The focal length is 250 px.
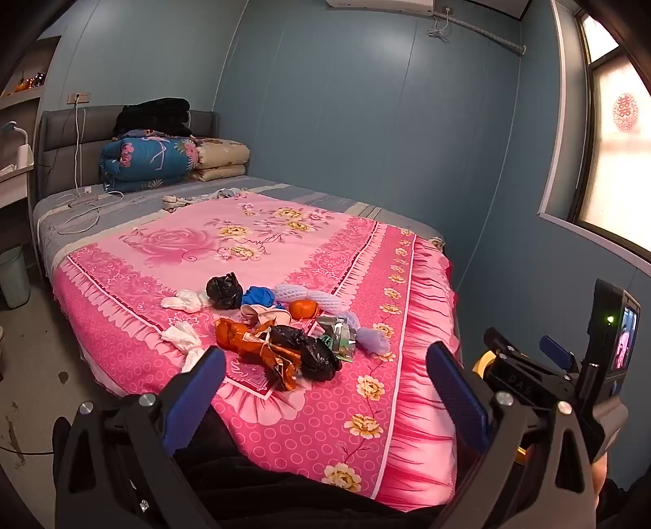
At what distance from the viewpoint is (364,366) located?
1.394 ft

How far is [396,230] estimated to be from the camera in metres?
1.111

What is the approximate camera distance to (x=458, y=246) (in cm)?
173.5

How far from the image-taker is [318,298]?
54.7 cm

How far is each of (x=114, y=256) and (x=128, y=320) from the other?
0.319 m

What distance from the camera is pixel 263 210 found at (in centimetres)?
112.9

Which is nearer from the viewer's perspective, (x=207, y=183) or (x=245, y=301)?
(x=245, y=301)

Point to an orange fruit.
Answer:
(305, 308)

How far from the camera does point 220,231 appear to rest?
0.834m

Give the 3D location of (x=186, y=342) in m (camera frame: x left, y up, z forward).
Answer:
(0.222, -0.103, 0.345)

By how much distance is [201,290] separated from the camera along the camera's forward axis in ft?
1.694

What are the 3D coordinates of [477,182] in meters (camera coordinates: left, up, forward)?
(-1.113, 0.696, 1.496)

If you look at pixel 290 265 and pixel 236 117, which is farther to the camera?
pixel 236 117

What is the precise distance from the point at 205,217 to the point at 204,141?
3.890 feet

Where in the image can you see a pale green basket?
[14,277]

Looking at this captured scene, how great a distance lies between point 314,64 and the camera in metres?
1.558

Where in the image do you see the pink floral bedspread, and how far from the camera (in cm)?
(261, 240), 82.6 cm

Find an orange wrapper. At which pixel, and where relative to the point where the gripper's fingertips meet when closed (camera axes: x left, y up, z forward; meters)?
(240, 338), offset (0.131, -0.060, 0.232)

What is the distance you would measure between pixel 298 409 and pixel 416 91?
6.706 feet

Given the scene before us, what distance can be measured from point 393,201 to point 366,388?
1683 millimetres

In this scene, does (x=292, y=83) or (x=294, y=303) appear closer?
(x=294, y=303)
